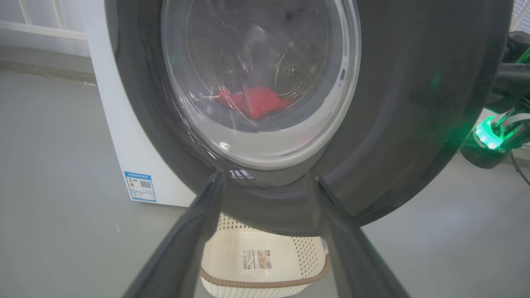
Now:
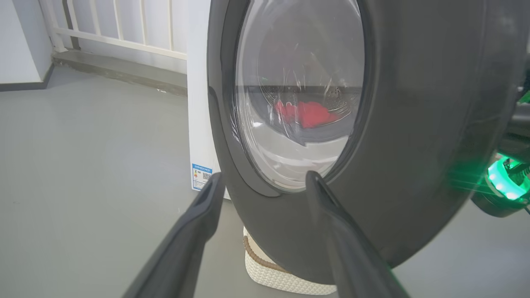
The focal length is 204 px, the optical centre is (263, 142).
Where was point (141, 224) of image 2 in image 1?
[68, 251]
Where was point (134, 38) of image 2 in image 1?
[47, 22]
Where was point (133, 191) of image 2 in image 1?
[55, 211]
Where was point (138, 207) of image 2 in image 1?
[63, 231]
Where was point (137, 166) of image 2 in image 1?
[60, 180]
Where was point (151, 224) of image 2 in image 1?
[81, 249]
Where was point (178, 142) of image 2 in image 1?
[112, 145]
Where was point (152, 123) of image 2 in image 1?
[78, 124]
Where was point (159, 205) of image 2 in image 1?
[90, 224]
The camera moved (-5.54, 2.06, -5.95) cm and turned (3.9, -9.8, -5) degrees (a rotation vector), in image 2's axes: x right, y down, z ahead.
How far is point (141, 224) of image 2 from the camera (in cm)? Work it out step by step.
Same point in image 1: (68, 251)
Lens distortion: too large to triangulate
Depth ≈ 58.4 cm
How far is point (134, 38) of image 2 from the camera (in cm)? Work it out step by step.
Same point in image 1: (47, 22)
Lens distortion: too large to triangulate
Depth ≈ 107.9 cm
